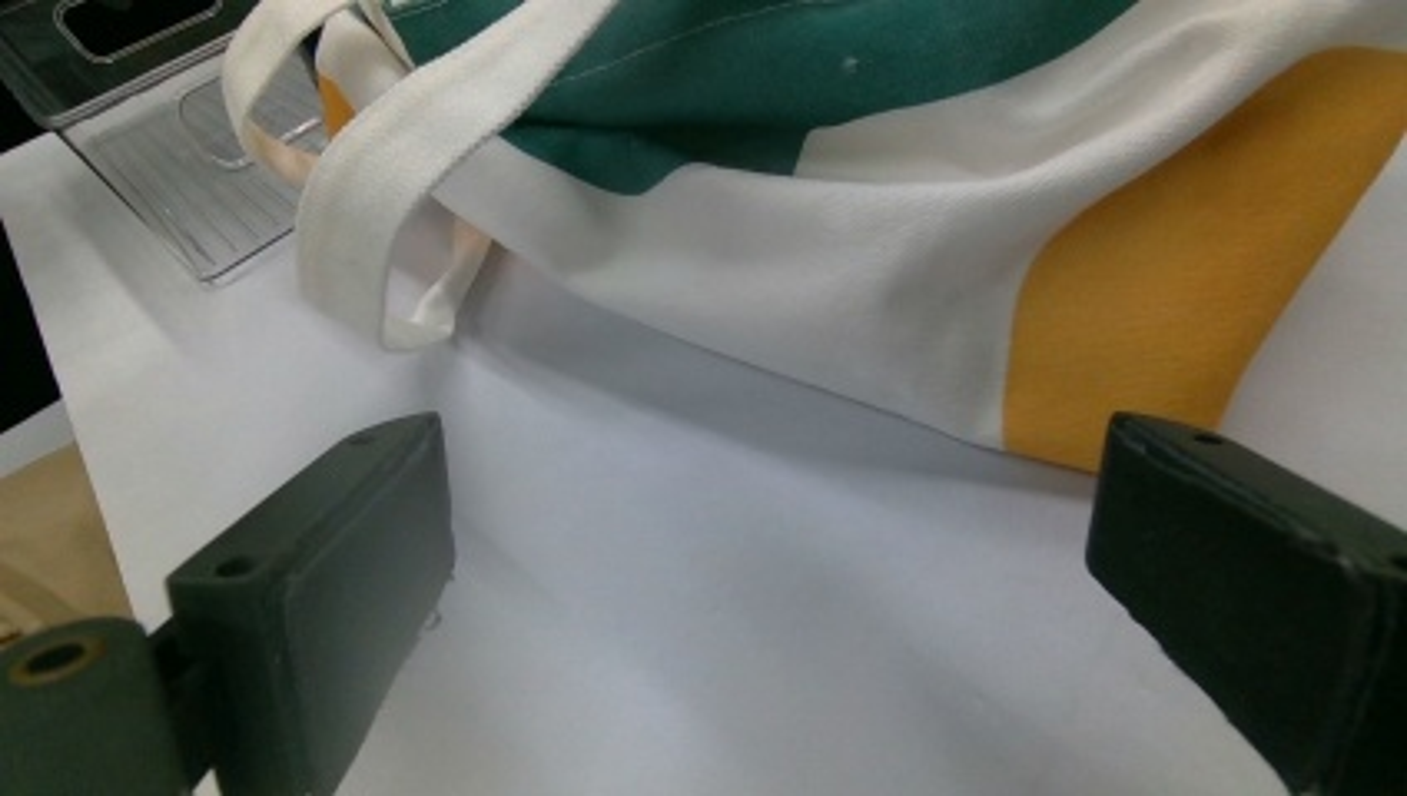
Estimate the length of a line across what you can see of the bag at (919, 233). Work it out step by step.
Actual size ≈ 20.6 cm
Edges: (300, 233), (1338, 233)
Apparent size = 1338 − 300 = 1038 px
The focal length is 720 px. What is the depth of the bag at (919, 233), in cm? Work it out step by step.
Distance from the camera = focal length × actual size ÷ apparent size = 720 × 20.6 ÷ 1038 = 14.3 cm
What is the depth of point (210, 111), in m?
0.421
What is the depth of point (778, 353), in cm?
16.9
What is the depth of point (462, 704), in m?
0.157
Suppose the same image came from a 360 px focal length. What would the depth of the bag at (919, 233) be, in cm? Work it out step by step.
Distance from the camera = focal length × actual size ÷ apparent size = 360 × 20.6 ÷ 1038 = 7.1 cm
